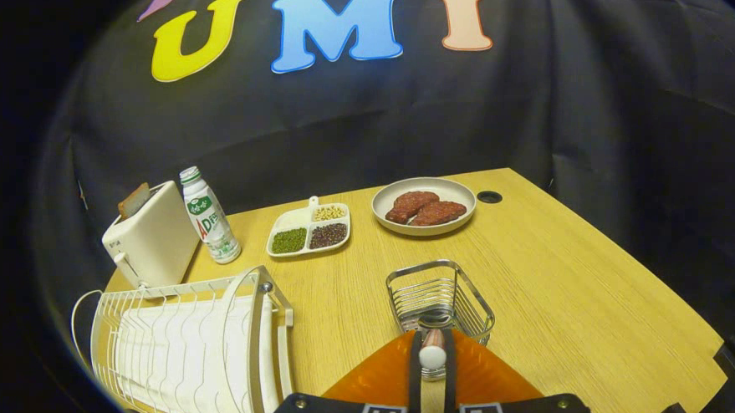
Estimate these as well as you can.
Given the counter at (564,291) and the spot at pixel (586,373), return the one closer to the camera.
The spot at pixel (586,373).

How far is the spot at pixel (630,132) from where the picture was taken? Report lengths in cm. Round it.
About 46 cm.

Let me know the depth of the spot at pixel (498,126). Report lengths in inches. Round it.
About 30 in.

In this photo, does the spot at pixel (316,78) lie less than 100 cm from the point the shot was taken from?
Yes.

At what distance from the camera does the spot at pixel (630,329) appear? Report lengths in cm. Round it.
About 17 cm.

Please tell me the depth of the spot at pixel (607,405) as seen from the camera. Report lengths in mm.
About 102 mm.

